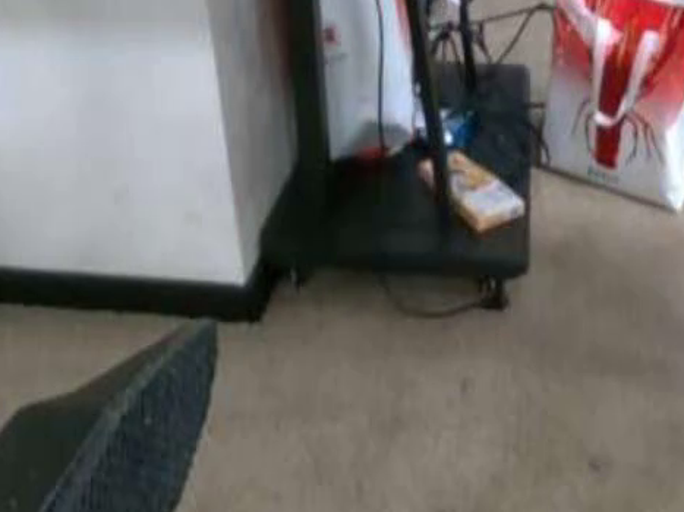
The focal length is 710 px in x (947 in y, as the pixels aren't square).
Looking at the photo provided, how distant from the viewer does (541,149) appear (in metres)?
1.417

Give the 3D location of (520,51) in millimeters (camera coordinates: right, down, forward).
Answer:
(467, -398, 1832)

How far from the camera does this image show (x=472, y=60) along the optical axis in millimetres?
1450

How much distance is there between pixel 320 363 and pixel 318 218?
0.670 ft

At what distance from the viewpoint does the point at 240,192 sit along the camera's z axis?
105.3 cm

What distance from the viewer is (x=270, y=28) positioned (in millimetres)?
1125

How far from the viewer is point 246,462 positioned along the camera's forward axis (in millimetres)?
893

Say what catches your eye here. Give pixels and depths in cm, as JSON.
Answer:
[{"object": "black stand", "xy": [400, 206], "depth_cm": 116.3}]

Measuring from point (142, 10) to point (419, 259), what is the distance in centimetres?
44.9

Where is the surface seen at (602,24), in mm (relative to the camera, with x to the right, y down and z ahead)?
(462, -309, 1226)

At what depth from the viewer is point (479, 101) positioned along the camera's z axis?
4.679 feet

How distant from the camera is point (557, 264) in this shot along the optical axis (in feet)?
3.797

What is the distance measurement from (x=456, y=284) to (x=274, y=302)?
28.8 centimetres

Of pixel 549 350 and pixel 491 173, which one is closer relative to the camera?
pixel 549 350

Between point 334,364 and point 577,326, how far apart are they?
366 millimetres

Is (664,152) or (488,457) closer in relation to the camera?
(488,457)

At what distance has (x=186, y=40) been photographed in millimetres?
953
